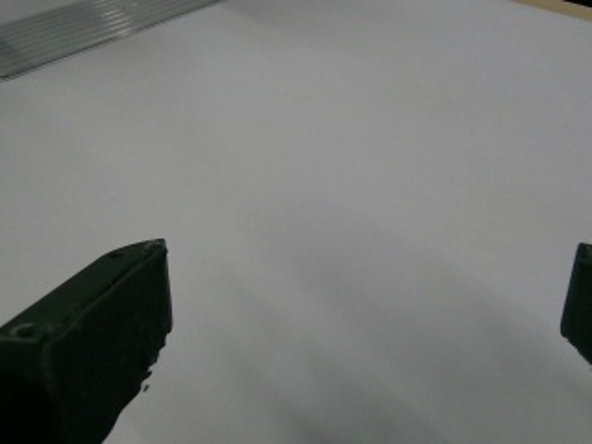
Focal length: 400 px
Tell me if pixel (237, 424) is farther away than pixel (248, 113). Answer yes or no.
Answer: No.
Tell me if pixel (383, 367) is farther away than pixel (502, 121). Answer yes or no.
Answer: No.
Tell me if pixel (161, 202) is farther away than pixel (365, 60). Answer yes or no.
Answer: No.
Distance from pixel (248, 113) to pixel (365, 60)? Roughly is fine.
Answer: Around 10 cm.
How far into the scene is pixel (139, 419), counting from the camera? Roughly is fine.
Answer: Around 14 cm.
